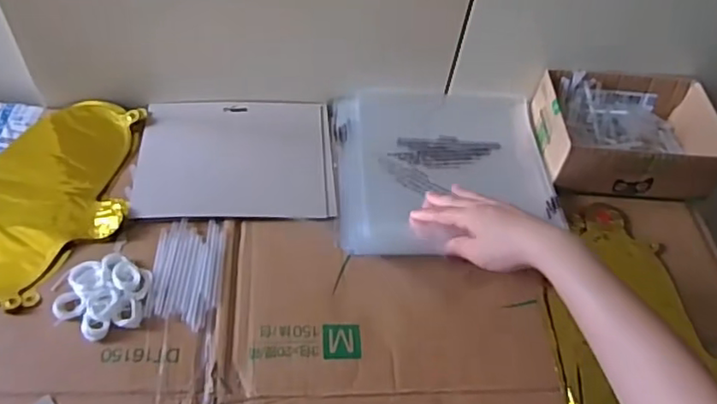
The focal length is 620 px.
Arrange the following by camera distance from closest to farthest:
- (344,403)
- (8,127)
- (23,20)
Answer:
(344,403), (23,20), (8,127)

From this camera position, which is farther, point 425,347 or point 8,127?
point 8,127

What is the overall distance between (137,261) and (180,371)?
116mm

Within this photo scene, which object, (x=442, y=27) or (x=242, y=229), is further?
(x=442, y=27)

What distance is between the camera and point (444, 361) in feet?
1.79

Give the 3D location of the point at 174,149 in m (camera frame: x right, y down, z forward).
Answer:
(-0.197, -0.057, 0.666)

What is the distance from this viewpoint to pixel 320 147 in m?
0.69

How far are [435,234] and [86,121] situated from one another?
0.40m

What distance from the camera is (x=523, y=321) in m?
0.58

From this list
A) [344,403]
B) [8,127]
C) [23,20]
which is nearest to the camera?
[344,403]

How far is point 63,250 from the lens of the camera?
22.74 inches

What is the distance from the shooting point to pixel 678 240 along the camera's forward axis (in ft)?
2.20

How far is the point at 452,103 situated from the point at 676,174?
255mm

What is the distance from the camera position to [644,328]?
1.457 feet

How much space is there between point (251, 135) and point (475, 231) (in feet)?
0.92

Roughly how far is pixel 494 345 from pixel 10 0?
21.81 inches

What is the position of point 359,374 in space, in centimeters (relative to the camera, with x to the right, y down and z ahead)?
(0.1, 15.0, 54.0)

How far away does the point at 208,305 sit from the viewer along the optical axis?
0.56m

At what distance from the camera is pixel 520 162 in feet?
2.25

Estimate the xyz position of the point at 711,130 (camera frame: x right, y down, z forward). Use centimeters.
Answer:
(39.3, -8.0, 69.0)

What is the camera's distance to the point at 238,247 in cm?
60.1

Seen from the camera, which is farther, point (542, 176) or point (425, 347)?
point (542, 176)

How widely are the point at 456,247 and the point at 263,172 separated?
0.22 m
